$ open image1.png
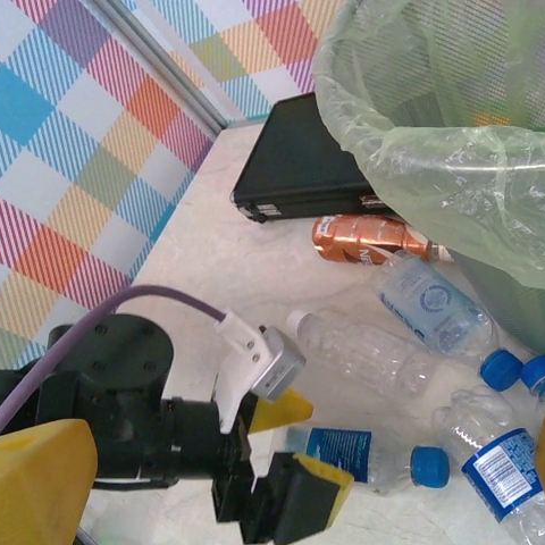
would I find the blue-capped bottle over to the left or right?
right
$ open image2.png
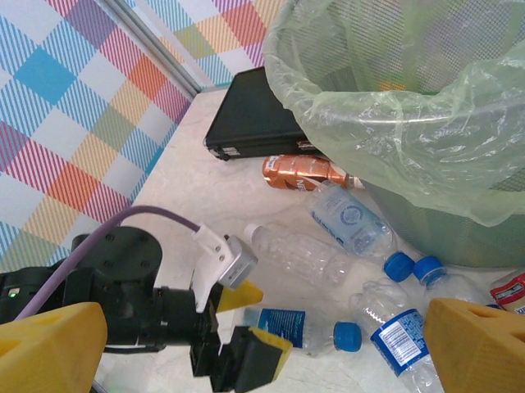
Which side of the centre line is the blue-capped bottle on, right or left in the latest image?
right
